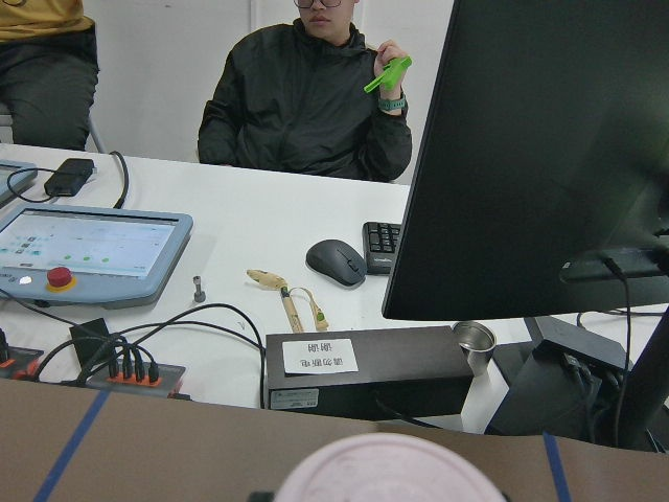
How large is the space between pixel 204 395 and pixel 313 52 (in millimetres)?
1028

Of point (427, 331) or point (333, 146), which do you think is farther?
point (333, 146)

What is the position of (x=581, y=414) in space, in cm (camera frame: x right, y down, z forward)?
(27.3, 18.4, 53.6)

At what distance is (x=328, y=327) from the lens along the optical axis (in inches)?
26.52

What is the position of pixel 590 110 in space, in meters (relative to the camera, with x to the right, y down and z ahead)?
(0.197, -0.108, 0.374)

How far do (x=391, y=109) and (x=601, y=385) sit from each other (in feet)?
2.62

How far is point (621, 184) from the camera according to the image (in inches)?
16.69

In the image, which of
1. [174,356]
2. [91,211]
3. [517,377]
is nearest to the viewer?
[517,377]

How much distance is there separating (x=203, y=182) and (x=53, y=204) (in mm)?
275

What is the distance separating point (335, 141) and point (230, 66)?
1.258ft

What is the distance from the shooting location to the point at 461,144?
0.38 m

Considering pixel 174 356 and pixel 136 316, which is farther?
pixel 136 316

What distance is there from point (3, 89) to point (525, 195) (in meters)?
1.38

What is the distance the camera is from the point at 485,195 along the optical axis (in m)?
0.41

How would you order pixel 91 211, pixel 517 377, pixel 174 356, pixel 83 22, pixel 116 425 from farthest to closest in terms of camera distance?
pixel 83 22 → pixel 91 211 → pixel 174 356 → pixel 517 377 → pixel 116 425

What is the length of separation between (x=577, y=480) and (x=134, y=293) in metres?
0.55

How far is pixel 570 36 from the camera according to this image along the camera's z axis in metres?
0.34

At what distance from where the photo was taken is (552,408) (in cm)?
53.9

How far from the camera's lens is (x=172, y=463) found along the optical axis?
0.39m

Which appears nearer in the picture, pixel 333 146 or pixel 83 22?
pixel 333 146

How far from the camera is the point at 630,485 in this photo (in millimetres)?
397

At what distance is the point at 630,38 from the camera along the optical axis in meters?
0.34

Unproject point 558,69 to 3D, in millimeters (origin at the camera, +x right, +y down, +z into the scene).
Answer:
(162, -130, 350)
